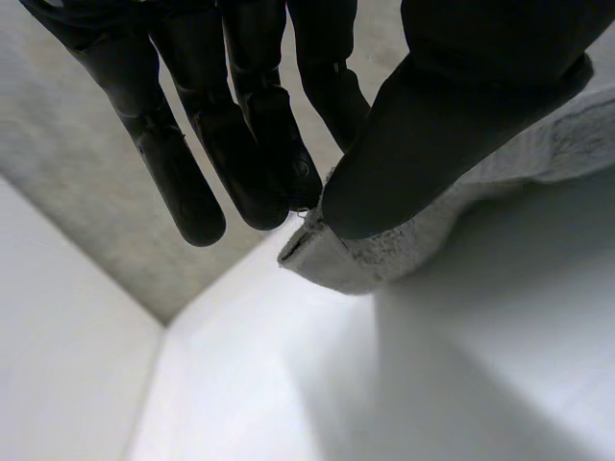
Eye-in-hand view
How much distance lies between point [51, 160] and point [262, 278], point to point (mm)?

372 mm

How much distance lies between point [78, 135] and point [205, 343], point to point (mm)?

373 mm

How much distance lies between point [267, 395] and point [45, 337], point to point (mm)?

283 mm

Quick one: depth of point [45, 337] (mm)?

409 mm

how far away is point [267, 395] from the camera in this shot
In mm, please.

290 mm

